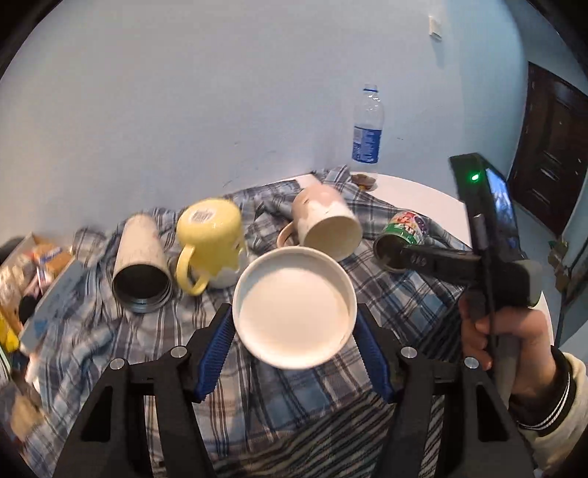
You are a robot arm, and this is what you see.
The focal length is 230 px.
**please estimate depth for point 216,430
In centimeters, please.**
14.2

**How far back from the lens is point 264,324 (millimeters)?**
108

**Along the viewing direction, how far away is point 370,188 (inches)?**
19.6

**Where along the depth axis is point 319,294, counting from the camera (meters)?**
0.116

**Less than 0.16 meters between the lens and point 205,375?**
Yes

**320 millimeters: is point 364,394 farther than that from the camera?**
No

